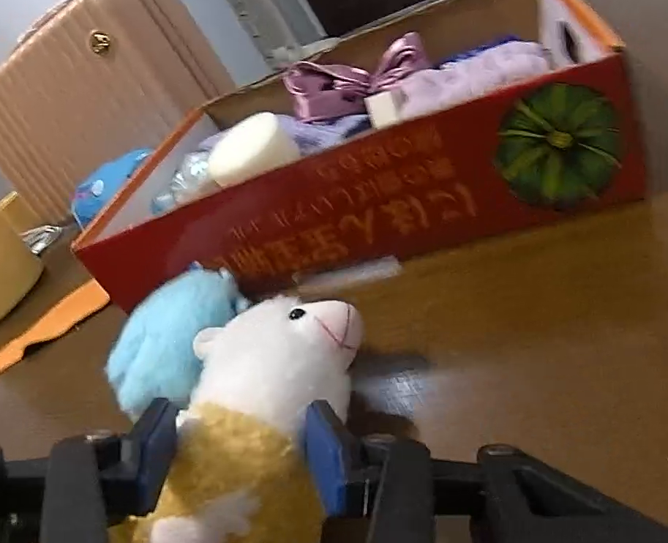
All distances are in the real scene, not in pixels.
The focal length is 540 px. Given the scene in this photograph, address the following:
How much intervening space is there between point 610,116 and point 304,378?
0.160m

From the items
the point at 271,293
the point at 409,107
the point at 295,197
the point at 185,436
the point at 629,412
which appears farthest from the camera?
the point at 409,107

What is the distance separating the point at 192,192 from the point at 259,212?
0.448 feet

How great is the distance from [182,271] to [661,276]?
9.59 inches

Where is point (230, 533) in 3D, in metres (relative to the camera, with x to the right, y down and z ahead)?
(-0.022, 0.060, 0.114)

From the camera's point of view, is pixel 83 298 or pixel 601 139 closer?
pixel 601 139

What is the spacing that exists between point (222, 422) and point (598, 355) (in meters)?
0.129

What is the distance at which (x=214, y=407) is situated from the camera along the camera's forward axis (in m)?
0.131

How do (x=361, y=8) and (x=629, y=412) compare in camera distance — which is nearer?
(x=629, y=412)

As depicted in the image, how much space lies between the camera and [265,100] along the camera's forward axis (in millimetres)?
455

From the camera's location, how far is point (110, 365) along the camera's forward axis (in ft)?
0.875

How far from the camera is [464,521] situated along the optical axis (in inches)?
5.38

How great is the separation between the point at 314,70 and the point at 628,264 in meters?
0.292

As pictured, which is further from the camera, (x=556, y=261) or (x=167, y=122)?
(x=167, y=122)

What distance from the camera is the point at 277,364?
14.5cm

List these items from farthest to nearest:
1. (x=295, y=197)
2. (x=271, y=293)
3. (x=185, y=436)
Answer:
(x=271, y=293)
(x=295, y=197)
(x=185, y=436)

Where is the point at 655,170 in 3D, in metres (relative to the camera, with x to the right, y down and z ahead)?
(0.158, -0.049, 0.228)

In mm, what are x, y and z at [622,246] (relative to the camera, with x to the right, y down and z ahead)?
(121, -11, 204)

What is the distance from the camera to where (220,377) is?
141 mm

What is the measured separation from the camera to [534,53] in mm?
296

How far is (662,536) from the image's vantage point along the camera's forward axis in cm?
6.0

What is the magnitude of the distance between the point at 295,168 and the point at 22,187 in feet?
1.774

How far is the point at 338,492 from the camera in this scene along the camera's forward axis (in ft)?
0.300
